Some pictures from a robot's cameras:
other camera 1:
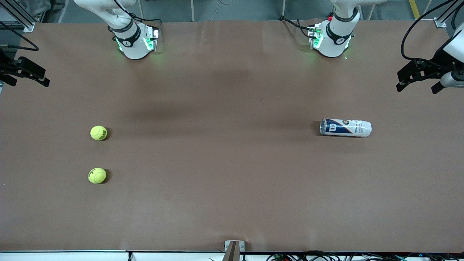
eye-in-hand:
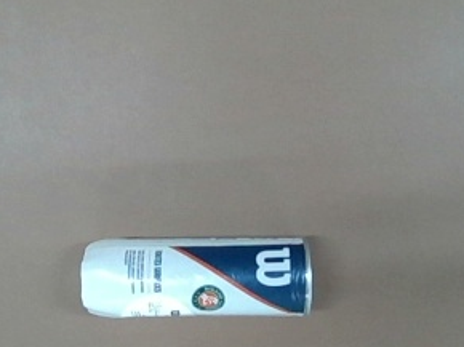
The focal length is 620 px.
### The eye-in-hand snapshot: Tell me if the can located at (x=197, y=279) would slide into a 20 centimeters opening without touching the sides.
yes

